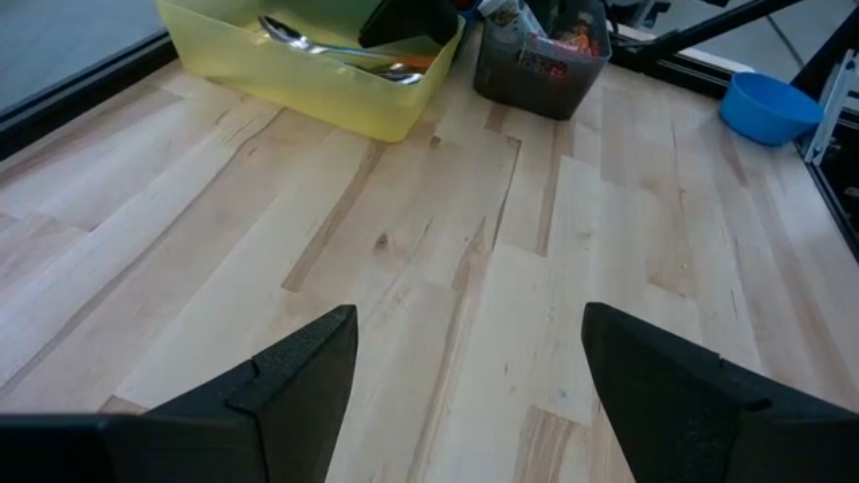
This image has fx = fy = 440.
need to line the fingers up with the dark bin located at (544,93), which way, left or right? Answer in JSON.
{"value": "right"}
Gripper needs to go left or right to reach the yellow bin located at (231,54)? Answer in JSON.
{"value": "left"}
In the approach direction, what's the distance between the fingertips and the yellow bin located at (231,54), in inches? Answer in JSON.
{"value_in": 12.9}
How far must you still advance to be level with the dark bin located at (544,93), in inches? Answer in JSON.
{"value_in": 16.3}
